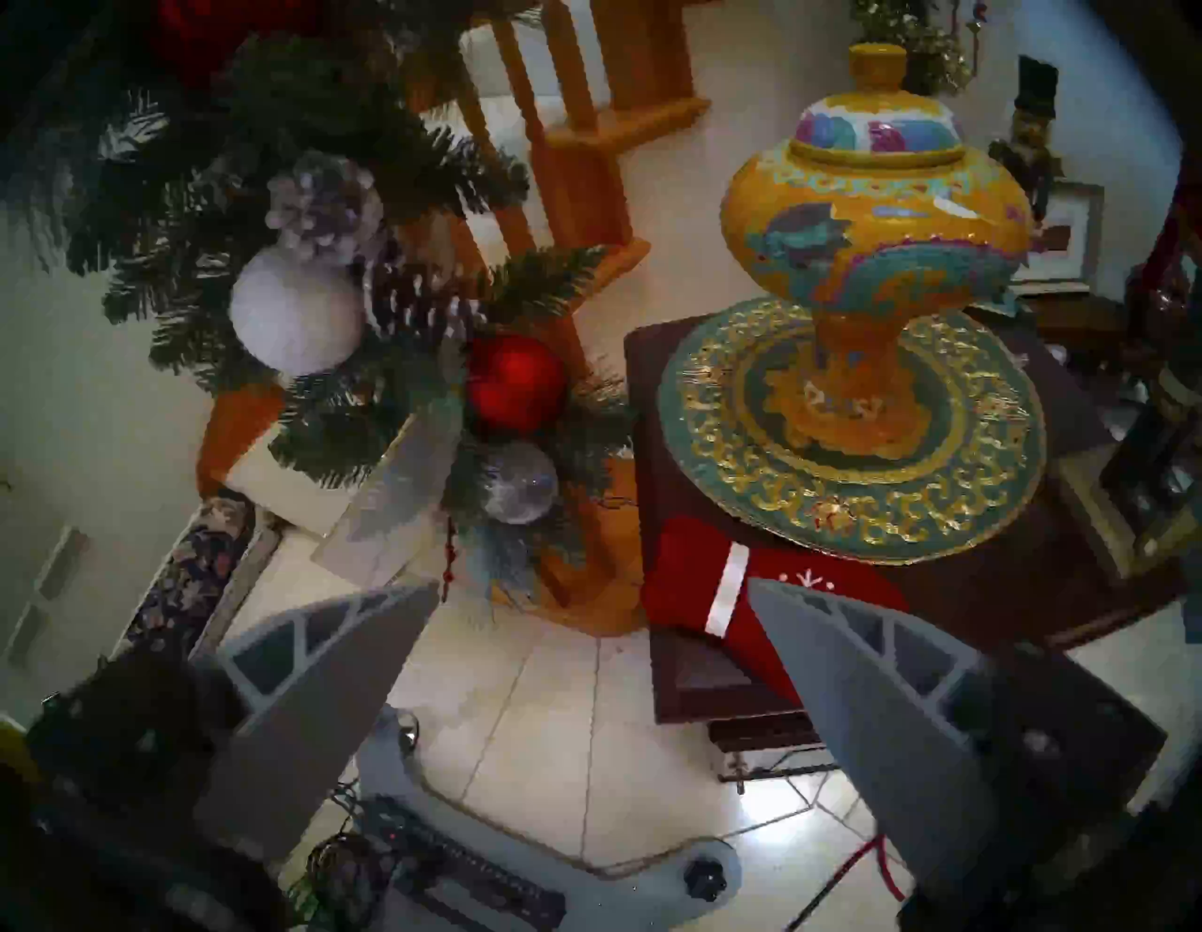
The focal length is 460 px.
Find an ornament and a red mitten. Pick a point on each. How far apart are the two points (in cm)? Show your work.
Ornament: pixel (294, 312), depth ≈ 20.1 cm
Red mitten: pixel (695, 590), depth ≈ 22.0 cm
Gap in the image plane ≈ 23.3 cm
Depth gap = 22.0 - 20.1 = 1.9 cm
Distance = sqrt(gap in the image plane^2 + depth gap^2) = sqrt(23.3^2 + 1.9^2) = 23.4 cm
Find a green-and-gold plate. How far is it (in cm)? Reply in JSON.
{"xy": [928, 506], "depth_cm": 23.6}
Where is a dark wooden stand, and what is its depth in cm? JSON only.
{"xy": [1033, 584], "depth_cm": 19.7}
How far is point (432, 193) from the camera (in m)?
0.253
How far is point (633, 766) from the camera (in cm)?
76.3
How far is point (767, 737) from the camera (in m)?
0.335
